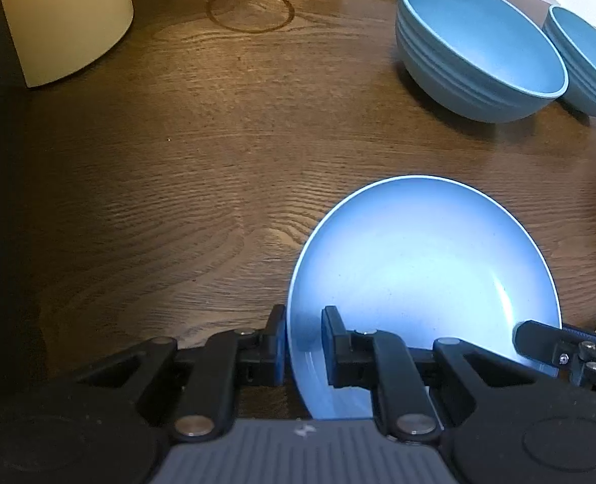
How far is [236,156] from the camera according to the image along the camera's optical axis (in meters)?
0.236

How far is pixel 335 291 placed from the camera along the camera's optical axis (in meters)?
0.174

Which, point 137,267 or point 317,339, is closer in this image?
point 317,339

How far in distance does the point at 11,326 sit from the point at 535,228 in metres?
0.361

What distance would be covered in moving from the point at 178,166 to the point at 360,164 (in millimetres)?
118

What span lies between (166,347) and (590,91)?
412 mm

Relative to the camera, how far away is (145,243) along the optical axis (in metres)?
0.204

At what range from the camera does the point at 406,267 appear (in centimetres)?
18.7

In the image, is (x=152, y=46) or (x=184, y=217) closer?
(x=184, y=217)

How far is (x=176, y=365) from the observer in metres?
0.091

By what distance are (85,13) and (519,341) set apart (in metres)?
0.352

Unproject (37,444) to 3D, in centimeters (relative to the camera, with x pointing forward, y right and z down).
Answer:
(4.8, -4.5, 3.6)

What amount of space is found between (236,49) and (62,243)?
7.70 inches

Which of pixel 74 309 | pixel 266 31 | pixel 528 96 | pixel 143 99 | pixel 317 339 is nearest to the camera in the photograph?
pixel 317 339

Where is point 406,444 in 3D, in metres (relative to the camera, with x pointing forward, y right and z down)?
(0.058, 0.018, 0.035)

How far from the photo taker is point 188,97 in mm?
248

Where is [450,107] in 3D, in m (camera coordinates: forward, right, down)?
(0.258, 0.115, -0.101)

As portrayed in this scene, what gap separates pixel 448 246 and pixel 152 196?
0.171 meters

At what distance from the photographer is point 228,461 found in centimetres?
5.3

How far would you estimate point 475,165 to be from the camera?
0.876ft

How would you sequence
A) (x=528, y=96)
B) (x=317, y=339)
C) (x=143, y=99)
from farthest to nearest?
1. (x=143, y=99)
2. (x=528, y=96)
3. (x=317, y=339)

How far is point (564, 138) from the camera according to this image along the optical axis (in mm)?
308
